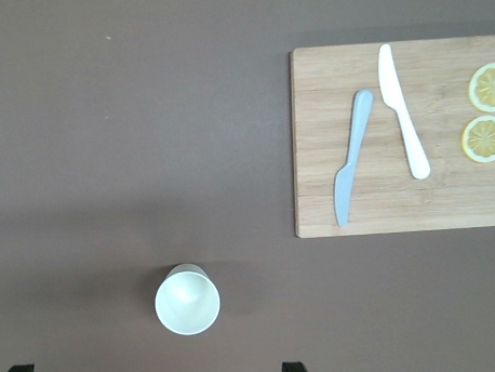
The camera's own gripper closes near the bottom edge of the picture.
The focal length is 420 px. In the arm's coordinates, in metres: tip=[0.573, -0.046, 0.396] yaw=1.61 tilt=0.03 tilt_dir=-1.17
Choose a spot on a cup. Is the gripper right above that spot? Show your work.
Cup: at (187, 297)
Where the gripper would land: (182, 225)
Gap right in the picture ≈ 0.005 m
Gap up in the picture ≈ -0.093 m
Picture right, in the arm's axes = (cos(yaw), sin(yaw)) = (cos(1.61), sin(1.61)) = (-0.039, 0.999)
Picture up, in the arm's axes = (-sin(yaw), cos(yaw)) = (-0.999, -0.039)
Move = gap right · picture right + gap up · picture up = 0.005 · (-0.039, 0.999) + (-0.093) · (-0.999, -0.039) = (0.093, 0.009) m
Target = tip + move = (0.573, -0.046) + (0.093, 0.009) = (0.666, -0.037) m
Distance to move = √(0.093² + 0.009²) = 0.093 m
Lined up (within 0.02 m)? 0.093 ≥ 0.02, so no
